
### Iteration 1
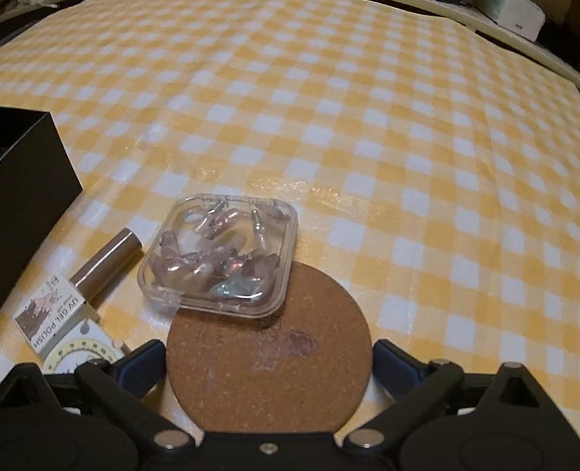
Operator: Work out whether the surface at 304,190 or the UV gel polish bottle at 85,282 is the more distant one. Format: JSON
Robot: {"value": "surface at 304,190"}

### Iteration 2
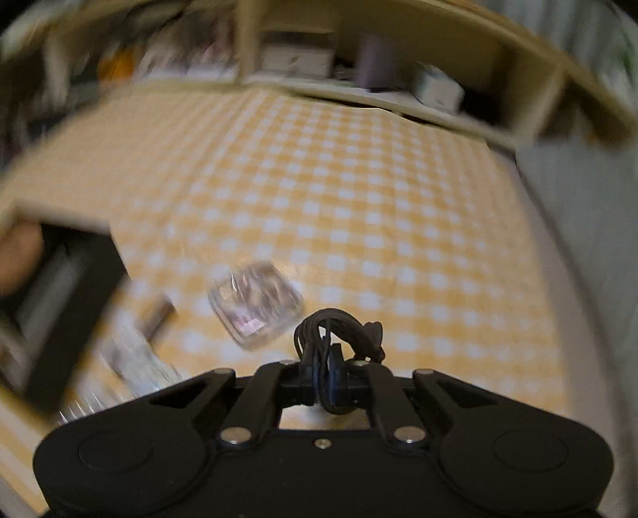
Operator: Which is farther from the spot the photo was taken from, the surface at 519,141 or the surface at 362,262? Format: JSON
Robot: {"value": "surface at 519,141"}
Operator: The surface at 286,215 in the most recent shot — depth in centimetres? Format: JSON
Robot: {"value_cm": 34.4}
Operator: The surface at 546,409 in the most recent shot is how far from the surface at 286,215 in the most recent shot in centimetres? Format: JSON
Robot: {"value_cm": 37.2}
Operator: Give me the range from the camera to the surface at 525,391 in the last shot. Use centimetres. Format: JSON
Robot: {"value_cm": 23.8}
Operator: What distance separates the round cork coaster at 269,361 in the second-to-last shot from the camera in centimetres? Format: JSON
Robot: {"value_cm": 12.5}
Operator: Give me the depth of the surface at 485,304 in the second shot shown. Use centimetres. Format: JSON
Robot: {"value_cm": 29.8}
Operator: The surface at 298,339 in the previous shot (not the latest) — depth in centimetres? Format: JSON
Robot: {"value_cm": 13.1}
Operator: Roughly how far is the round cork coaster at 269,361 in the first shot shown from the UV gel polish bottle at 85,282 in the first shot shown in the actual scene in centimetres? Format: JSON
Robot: {"value_cm": 10.5}
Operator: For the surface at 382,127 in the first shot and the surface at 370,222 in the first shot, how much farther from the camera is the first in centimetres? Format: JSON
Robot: {"value_cm": 5.0}
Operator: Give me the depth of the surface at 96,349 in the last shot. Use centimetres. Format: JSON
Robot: {"value_cm": 21.0}
